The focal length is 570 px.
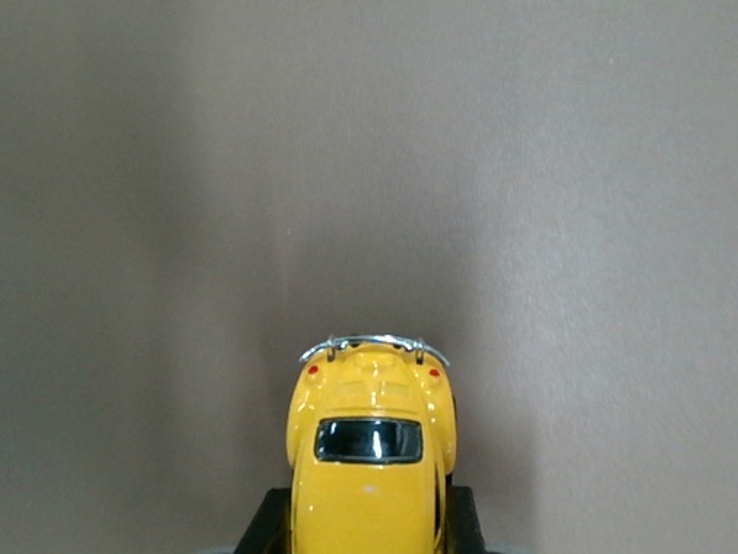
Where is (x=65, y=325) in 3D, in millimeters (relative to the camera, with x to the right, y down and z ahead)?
(-104, 17, 199)

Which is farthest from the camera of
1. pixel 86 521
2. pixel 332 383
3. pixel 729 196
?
pixel 86 521

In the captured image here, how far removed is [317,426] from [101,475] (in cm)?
10.6

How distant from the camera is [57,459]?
0.20 m

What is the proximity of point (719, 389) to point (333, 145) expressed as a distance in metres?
0.15

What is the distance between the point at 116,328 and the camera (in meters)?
0.20

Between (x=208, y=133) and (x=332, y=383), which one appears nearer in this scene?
(x=332, y=383)

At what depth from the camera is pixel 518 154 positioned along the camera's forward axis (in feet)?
0.59

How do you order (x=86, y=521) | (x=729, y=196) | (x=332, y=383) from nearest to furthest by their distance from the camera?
(x=332, y=383) < (x=729, y=196) < (x=86, y=521)

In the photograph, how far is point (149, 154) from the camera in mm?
194

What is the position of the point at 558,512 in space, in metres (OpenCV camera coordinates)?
(0.062, 0.077, 0.177)

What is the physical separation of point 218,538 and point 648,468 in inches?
5.67

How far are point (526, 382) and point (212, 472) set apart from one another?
0.11m

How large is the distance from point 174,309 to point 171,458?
0.05 m

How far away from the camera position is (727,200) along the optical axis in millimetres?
171

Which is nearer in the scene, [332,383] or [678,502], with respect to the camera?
[332,383]

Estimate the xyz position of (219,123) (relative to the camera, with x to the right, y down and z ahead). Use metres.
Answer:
(-0.049, -0.050, 0.191)

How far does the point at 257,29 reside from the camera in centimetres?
18.9

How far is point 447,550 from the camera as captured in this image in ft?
0.43

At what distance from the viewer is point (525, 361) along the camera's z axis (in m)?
0.18

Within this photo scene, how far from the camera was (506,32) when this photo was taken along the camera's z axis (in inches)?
7.05

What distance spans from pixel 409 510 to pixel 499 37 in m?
0.14

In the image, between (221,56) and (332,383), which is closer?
(332,383)
